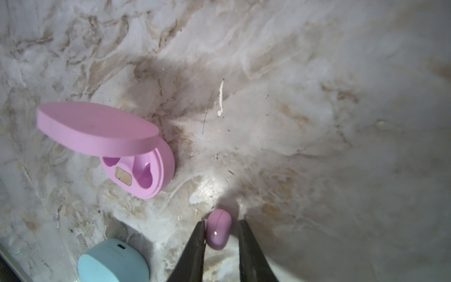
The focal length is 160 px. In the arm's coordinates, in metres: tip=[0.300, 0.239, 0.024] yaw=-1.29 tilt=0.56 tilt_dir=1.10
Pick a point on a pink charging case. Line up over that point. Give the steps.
Pink charging case: at (96, 129)
Where the gripper would land: (219, 229)
Gap right in the picture: about -0.038 m
Gap up in the picture: about 0.057 m
Picture right, in the arm's axes = (cos(yaw), sin(yaw)) = (cos(-1.29), sin(-1.29)) = (0.277, -0.961)
Picture up, in the arm's axes = (-sin(yaw), cos(yaw)) = (0.961, 0.277)
Move = gap right * picture right + gap up * picture up = -0.038 * (0.277, -0.961) + 0.057 * (0.961, 0.277) = (0.044, 0.052) m
Target = tip + move = (0.300, 0.239) + (0.044, 0.052) = (0.344, 0.291) m
Distance to move = sqrt(0.044^2 + 0.052^2) = 0.068 m
Lined up already (within 0.02 m)? 0.068 >= 0.02, so no
